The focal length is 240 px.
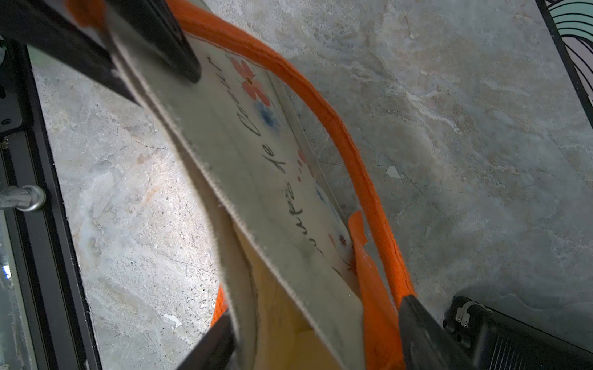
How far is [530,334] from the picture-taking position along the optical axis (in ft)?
0.820

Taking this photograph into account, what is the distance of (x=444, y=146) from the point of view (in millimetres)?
325

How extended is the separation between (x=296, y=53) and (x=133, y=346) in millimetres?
396

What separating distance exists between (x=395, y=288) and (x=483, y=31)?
16.42 inches

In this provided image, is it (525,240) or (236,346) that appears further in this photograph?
(525,240)

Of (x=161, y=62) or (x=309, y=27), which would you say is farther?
(x=309, y=27)

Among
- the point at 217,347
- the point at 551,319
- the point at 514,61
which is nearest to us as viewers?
the point at 217,347

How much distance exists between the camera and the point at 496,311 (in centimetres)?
27.8

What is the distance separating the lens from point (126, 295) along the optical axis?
31.6 cm

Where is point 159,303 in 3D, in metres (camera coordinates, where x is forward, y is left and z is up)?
(0.315, 0.161, -0.131)

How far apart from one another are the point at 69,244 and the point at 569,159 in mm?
679

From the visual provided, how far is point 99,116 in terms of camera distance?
33.4cm

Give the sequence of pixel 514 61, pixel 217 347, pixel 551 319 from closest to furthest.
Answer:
1. pixel 217 347
2. pixel 551 319
3. pixel 514 61

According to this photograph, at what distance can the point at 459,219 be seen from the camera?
1.042ft

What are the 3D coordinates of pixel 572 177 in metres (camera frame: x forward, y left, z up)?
(0.320, -0.404, 0.010)

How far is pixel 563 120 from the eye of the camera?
32.7cm

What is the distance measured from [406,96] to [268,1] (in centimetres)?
23.5

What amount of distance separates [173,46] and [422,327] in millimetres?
114

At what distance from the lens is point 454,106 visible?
1.081ft

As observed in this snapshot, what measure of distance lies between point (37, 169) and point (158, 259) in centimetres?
18.0

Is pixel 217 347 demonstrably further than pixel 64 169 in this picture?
No

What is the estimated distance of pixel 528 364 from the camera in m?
0.247

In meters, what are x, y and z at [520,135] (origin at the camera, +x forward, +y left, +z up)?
(0.326, -0.328, 0.067)
